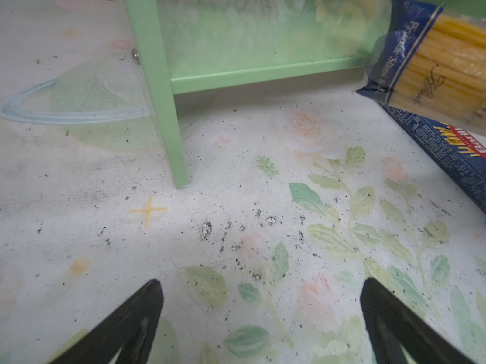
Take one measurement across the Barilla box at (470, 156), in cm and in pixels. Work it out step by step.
True size ≈ 6.2 cm
Edge pixels: (452, 177), (481, 145)
Size in the image = √((481 − 452)² + (177 − 145)²) = 43 px
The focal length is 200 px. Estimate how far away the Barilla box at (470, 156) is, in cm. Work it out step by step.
Distance = focal length × true size ÷ size in the image = 200 × 6.2 ÷ 43 = 28.8 cm
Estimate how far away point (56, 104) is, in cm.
24.6
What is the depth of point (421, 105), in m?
0.172
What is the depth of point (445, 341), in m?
0.062
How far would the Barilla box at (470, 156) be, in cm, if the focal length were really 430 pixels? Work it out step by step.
Distance = focal length × true size ÷ size in the image = 430 × 6.2 ÷ 43 = 62.0 cm
